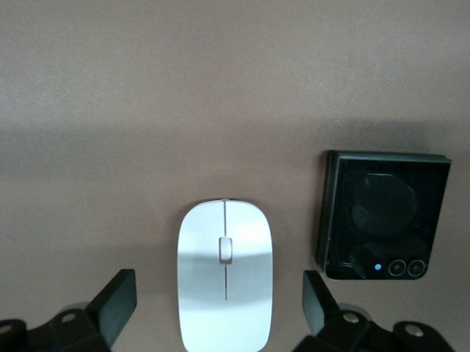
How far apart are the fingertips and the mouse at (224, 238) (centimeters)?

About 2.8cm

